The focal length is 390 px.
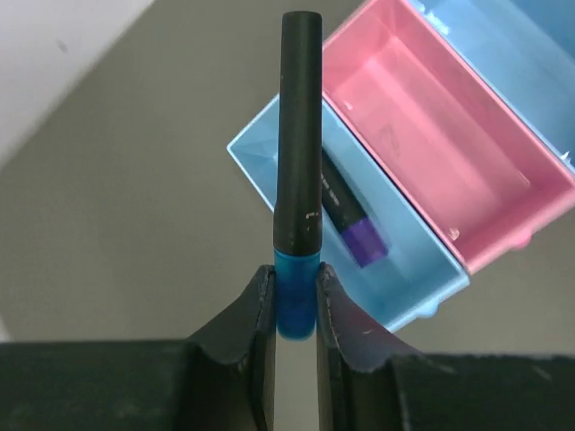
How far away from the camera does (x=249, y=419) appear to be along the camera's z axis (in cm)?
6.3

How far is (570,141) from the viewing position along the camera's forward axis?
26.3 cm

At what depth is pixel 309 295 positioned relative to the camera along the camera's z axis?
0.129m

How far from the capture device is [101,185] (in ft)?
1.339

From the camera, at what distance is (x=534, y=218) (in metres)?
0.207

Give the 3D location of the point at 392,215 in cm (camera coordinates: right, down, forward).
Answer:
(8.3, 0.0, 30.3)

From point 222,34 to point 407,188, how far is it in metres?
0.218

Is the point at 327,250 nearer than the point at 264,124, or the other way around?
the point at 264,124

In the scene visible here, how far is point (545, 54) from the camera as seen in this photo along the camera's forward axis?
10.52 inches

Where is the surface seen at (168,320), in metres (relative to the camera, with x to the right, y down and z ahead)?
(-0.117, 0.103, 0.381)

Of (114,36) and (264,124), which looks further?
(114,36)

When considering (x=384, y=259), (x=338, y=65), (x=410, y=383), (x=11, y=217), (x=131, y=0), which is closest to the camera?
(x=410, y=383)

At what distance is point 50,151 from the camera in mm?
434

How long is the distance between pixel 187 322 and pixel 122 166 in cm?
17.1

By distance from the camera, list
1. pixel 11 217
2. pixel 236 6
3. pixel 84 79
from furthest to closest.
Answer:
1. pixel 11 217
2. pixel 84 79
3. pixel 236 6

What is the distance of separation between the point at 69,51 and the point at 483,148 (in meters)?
0.396

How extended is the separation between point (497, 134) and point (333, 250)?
5.69 inches

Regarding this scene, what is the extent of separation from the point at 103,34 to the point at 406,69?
0.995 ft

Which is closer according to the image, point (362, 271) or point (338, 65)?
point (338, 65)

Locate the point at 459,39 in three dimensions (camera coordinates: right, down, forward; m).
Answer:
(0.128, -0.131, 0.286)

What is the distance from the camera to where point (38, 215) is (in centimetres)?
44.1

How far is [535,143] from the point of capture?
209 mm

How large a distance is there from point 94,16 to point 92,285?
0.885 feet
